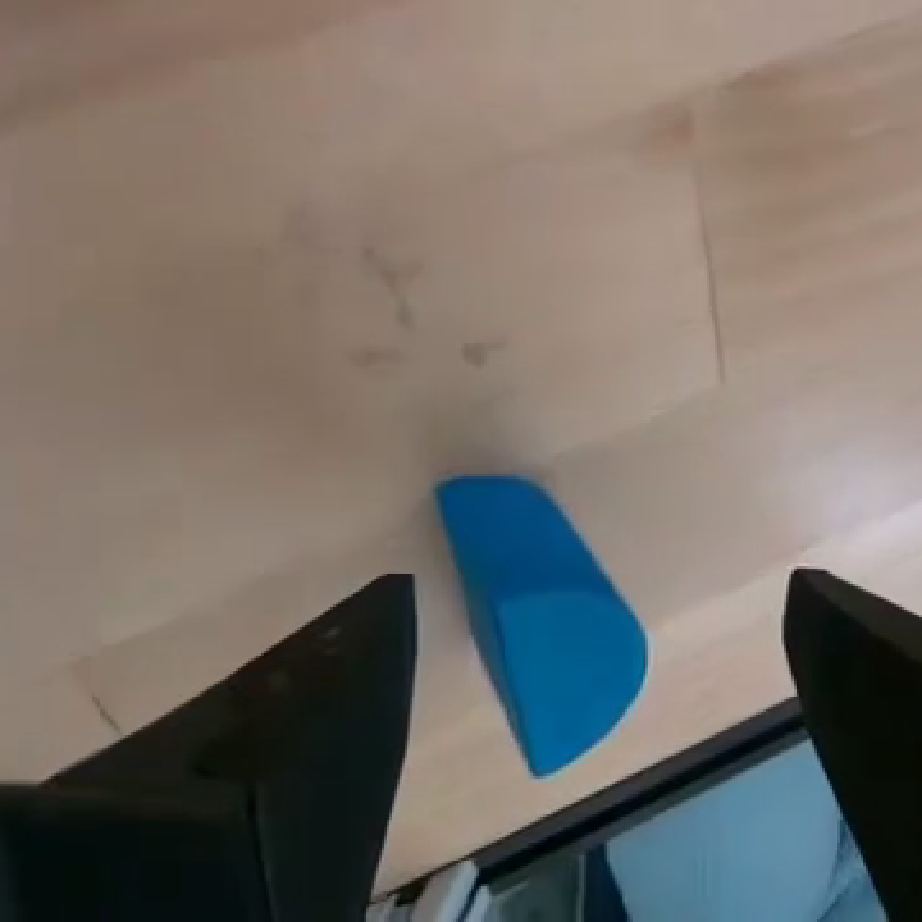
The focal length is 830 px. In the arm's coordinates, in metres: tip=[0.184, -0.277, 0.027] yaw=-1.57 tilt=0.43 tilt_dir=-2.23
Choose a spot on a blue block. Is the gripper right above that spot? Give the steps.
Blue block: pixel (544, 651)
Where the gripper would land: (567, 572)
Error right in the image ≈ -0.005 m
Error up in the image ≈ -0.011 m
Image right, in the arm's axes = (cos(yaw), sin(yaw)) = (cos(-1.57), sin(-1.57)) = (0.001, -1.000)
Image up, in the arm's axes = (-sin(yaw), cos(yaw)) = (1.000, 0.001)
Move = error right × image right + error up × image up = -0.005 × (0.001, -1.000) + (-0.011) × (1.000, 0.001) = (-0.011, 0.005) m
New position = tip + move = (0.184, -0.277) + (-0.011, 0.005) = (0.173, -0.272) m
Length of the move = √((-0.011)² + 0.005²) = 0.012 m
Lined up (within 0.02 m)? 0.012 < 0.02, so yes
